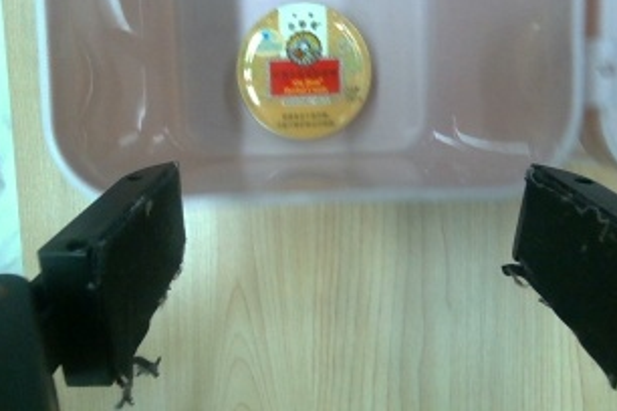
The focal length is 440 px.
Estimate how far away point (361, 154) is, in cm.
25.6
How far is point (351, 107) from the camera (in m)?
0.243
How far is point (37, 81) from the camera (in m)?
0.250
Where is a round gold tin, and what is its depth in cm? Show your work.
Location: (303, 75)
Edge pixels: (304, 3), (304, 138)
Apparent size = 138 − 3 = 135 px
True size ≈ 7.4 cm
Distance = focal length × true size / apparent size = 440 × 7.4 / 135 = 24.1 cm
